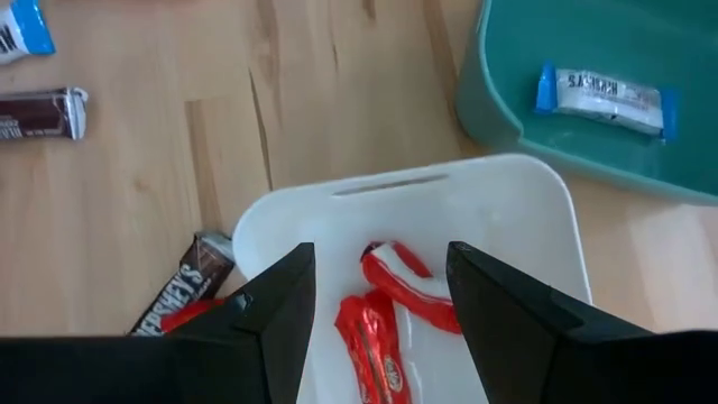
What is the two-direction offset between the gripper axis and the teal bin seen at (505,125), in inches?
2.2 inches right, 1.2 inches up
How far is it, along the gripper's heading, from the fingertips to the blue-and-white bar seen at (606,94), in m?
approx. 0.127 meters
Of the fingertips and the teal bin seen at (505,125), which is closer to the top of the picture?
the teal bin seen at (505,125)
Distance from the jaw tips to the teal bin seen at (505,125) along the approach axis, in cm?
approx. 6.8 centimeters
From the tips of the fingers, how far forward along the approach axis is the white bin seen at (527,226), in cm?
approx. 6.4 centimeters
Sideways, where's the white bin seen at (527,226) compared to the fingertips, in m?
0.072 meters right
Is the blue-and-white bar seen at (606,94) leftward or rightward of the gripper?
right
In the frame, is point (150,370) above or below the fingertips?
below
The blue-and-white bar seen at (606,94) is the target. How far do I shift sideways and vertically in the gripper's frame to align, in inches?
5.4 inches right, 1.5 inches up
